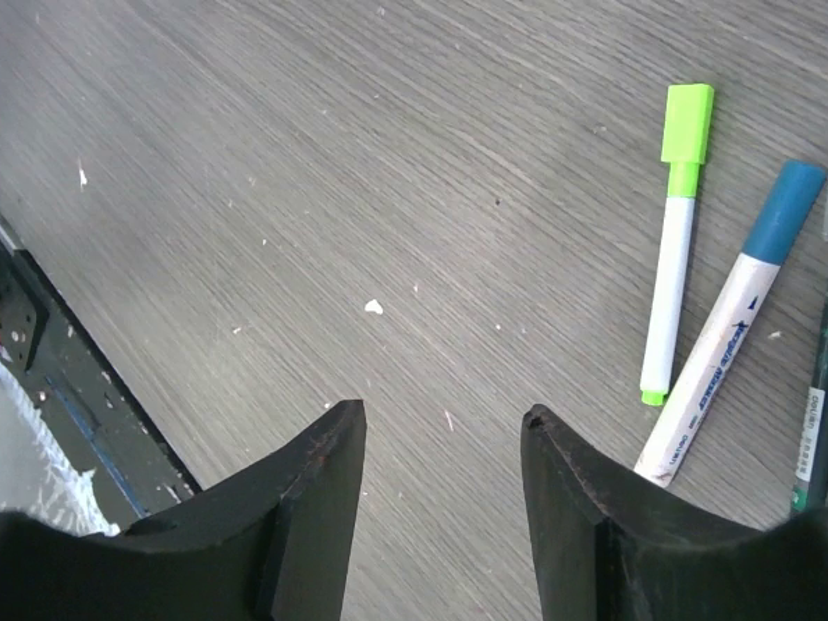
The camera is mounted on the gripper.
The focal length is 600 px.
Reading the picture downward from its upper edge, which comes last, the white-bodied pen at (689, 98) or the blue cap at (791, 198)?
the blue cap
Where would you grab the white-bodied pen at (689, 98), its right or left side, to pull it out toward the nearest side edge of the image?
right
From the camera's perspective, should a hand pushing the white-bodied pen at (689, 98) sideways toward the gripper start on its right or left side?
right
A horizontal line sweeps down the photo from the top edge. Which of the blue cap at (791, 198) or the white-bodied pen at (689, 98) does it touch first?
the white-bodied pen
